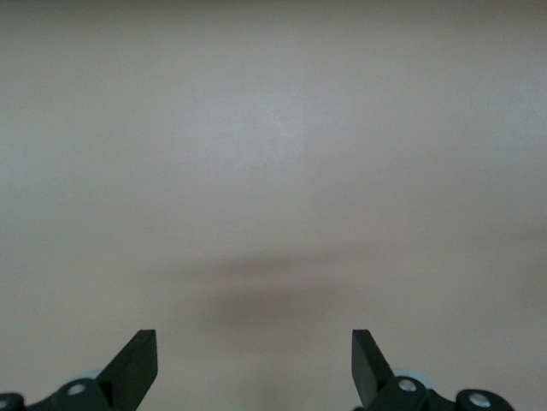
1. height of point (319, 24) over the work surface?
0 mm
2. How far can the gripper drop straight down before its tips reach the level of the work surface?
448 mm
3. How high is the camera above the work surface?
605 mm
